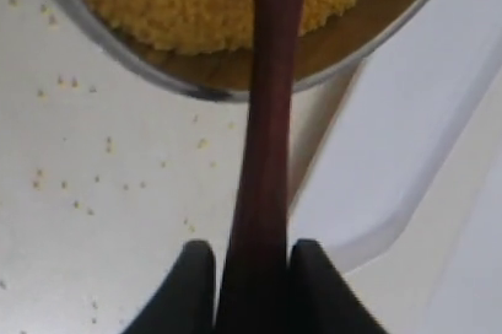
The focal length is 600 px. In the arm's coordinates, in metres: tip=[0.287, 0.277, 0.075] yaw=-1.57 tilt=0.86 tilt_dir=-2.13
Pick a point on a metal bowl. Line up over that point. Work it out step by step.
Metal bowl: pixel (214, 76)
Spot straight below the gripper: (29, 80)
Offset right in the picture ≈ 0.012 m
Offset up in the picture ≈ 0.033 m
Picture right, in the arm's axes = (cos(yaw), sin(yaw)) = (cos(-1.57), sin(-1.57)) = (0.001, -1.000)
Picture up, in the arm's axes = (-sin(yaw), cos(yaw)) = (1.000, 0.001)
Move = offset right × picture right + offset up × picture up = 0.012 × (0.001, -1.000) + 0.033 × (1.000, 0.001) = (0.033, -0.012) m
Target = tip + move = (0.287, 0.277) + (0.033, -0.012) = (0.320, 0.265) m
Distance to move = √(0.033² + (-0.012)²) = 0.035 m
Lined up before the move (within 0.02 m)? 0.035 ≥ 0.02, so no
